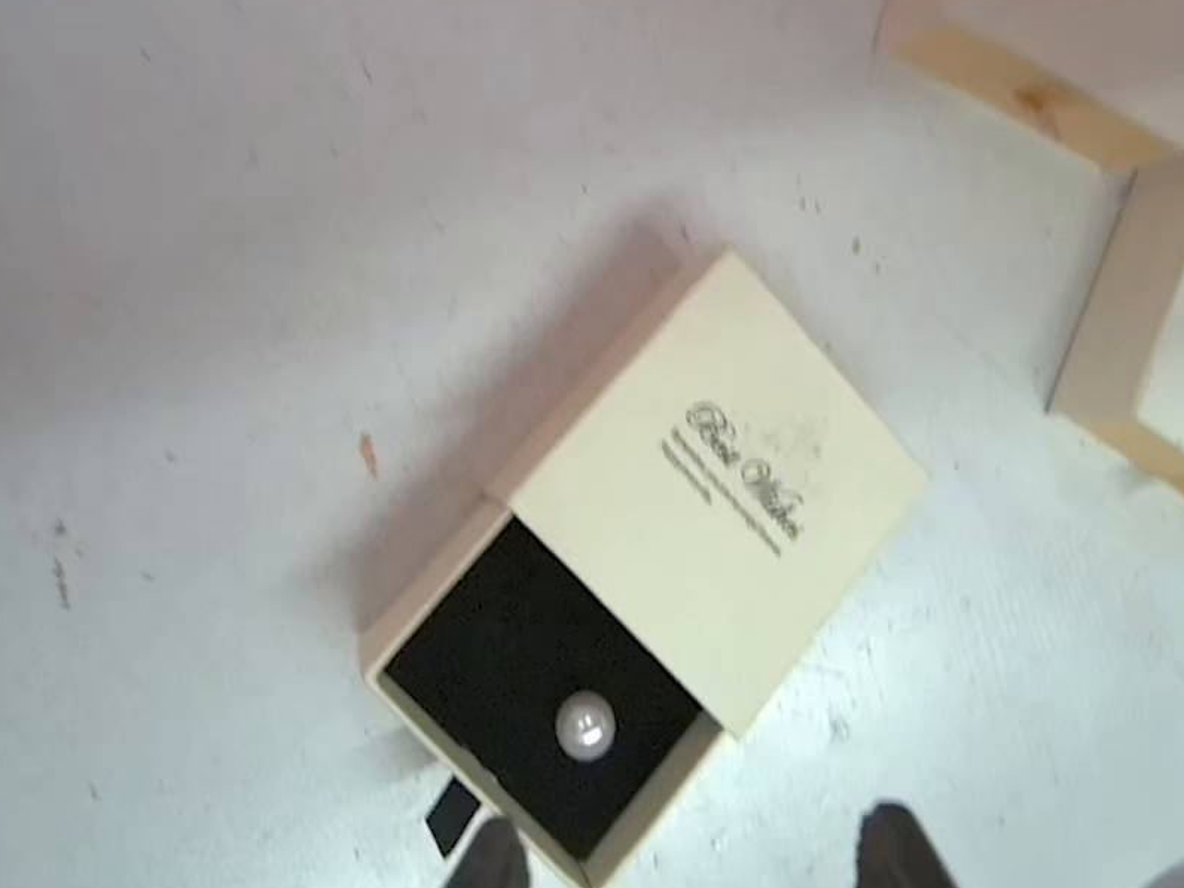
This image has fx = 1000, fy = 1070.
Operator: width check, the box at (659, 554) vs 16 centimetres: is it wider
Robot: No.
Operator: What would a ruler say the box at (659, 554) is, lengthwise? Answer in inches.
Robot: 4.9 inches.
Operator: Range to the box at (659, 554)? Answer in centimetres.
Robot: 23.2 centimetres.
